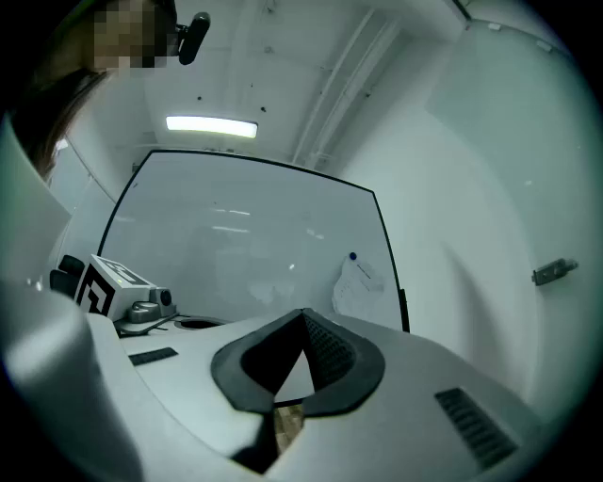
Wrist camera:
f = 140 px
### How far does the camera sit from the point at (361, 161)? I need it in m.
Approximately 1.57 meters.

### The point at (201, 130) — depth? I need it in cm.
Depth: 119 centimeters.

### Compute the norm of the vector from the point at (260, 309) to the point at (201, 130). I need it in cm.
Just about 199 centimeters.

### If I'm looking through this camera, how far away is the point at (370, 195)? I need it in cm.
The depth is 77 centimeters.

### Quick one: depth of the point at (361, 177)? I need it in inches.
Somewhere near 61 inches.

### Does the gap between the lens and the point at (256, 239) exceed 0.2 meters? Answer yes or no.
yes

